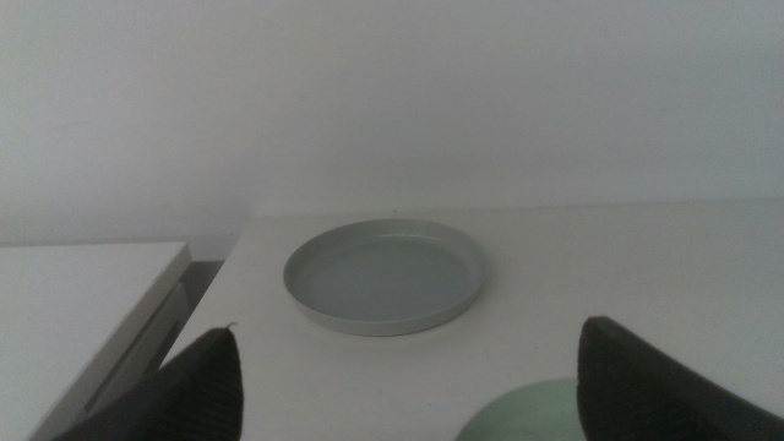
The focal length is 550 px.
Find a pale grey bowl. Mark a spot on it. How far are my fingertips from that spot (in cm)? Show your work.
Where the fingertips would meet: pixel (415, 356), depth ≈ 11.9 cm
Pale grey bowl: pixel (385, 275), depth ≈ 52.7 cm
Forward = object depth - fingertip depth = 52.7 - 11.9 = 40.8 cm
Right of the fingertips ≈ -1.6 cm
Down from the fingertips ≈ 2.1 cm
Straight-line distance = √(forward² + right² + down²) = √(40.8² + (-1.6)² + 2.1²) = 40.9 cm
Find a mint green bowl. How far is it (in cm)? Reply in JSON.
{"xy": [521, 415], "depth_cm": 35.8}
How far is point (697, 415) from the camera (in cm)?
7.7
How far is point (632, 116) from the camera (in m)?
0.598
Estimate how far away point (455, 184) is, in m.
0.641
